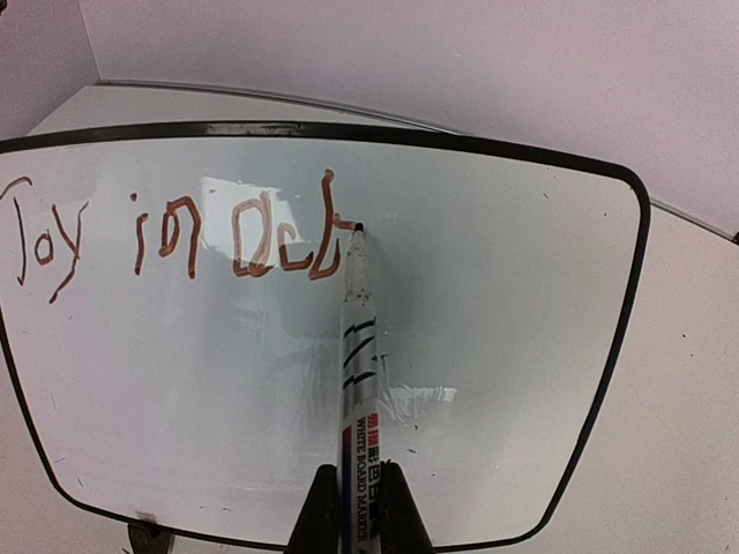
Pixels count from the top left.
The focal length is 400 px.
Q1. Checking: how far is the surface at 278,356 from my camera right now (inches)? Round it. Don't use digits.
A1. Six inches

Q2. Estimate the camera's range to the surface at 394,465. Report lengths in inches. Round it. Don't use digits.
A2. Three inches

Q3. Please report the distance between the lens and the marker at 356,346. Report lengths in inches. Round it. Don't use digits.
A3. Four inches

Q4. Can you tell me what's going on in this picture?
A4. A black gripper is holding a pen and writing reddish-brown letters on a shiny white board with a black rim.

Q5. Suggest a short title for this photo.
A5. Robot Writing Practice

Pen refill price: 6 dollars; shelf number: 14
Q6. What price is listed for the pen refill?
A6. 6 dollars

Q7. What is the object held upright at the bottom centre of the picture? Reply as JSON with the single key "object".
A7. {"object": "whiteboard marker"}

